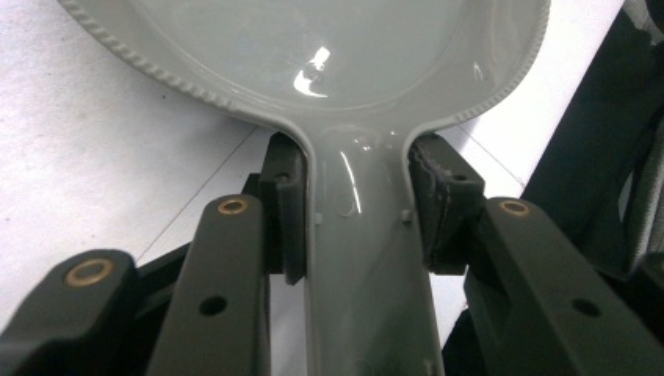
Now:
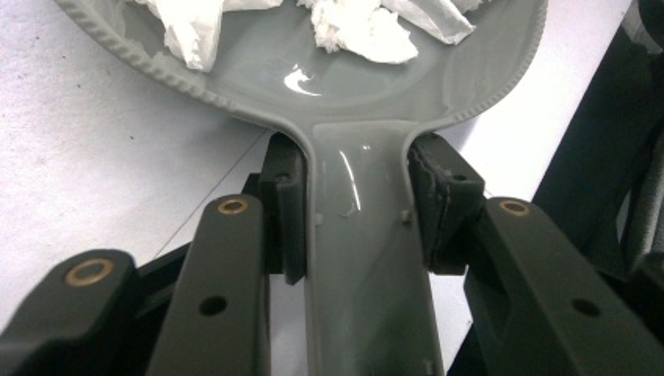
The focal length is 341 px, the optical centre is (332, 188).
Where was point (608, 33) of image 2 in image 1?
[612, 9]
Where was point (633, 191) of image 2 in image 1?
[635, 172]
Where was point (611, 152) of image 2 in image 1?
[613, 133]
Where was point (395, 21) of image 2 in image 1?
out of view
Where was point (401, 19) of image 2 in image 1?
out of view
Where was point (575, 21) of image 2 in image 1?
out of view
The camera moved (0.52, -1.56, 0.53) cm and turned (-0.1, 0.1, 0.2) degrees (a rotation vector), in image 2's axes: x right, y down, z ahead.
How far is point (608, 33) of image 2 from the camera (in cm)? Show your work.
Match in image 1: (612, 9)
Lens distortion: small
With the camera's turn undone = (612, 9) rotated by (0.1, -0.1, -0.2) degrees = (611, 8)
Disparity in y = 8 - 33 = -25 px
Pixels from centre = 8 - 188 = -180 px
Depth = (focal length · move down - pixels from centre · move ahead) / disparity = (341 · (-1.56) - (-180) · 0.53) / (-25) = (-531.96 - (-95.4)) / (-25) = -436.56 / (-25) = 17.5 cm
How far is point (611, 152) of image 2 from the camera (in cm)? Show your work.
Match in image 1: (613, 133)
Lens distortion: small
With the camera's turn undone = (613, 133) rotated by (0.1, -0.1, -0.2) degrees = (612, 131)
Disparity in y = 131 - 152 = -21 px
Pixels from centre = 131 - 188 = -57 px
Depth = (focal length · move down - pixels from centre · move ahead) / disparity = (341 · (-1.56) - (-57) · 0.53) / (-21) = (-531.96 - (-30.21)) / (-21) = -501.75 / (-21) = 23.9 cm
